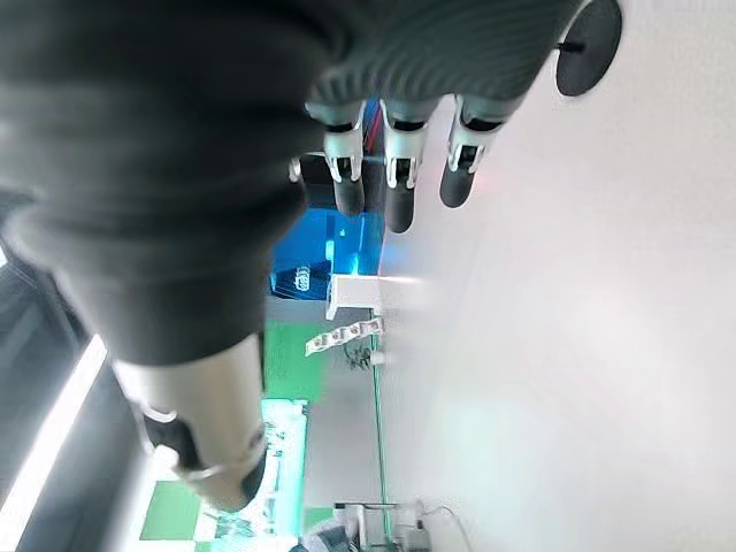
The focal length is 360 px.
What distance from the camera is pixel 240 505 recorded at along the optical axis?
0.290ft

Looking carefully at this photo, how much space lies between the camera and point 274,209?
0.062 meters

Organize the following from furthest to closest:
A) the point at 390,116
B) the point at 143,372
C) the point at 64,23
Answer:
the point at 390,116
the point at 143,372
the point at 64,23

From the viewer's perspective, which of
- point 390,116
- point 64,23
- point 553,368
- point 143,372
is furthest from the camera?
point 553,368

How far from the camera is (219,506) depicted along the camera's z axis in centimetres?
8.7

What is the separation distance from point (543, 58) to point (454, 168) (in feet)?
0.259

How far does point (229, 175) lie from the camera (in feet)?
0.179

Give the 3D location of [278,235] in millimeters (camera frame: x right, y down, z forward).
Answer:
(-13, -10, 64)

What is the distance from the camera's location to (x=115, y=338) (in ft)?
0.205

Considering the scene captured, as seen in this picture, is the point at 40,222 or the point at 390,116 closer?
the point at 40,222

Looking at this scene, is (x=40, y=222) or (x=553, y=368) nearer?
(x=40, y=222)

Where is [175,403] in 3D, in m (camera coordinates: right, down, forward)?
(-0.033, 0.020, 0.068)

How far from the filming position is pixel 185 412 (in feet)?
0.228

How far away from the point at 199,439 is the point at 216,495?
0.019 m

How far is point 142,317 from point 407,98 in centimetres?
7.5

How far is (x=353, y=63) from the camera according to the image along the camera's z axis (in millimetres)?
73

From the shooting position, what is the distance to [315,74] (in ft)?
0.201

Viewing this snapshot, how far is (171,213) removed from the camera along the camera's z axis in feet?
0.175

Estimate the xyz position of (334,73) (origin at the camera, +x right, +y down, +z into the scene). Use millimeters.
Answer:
(-3, -46, 75)

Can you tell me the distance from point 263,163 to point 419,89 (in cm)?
4.8

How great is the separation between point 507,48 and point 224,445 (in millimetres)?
100

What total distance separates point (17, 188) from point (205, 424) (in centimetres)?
5.0

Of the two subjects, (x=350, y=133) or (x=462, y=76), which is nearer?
(x=462, y=76)
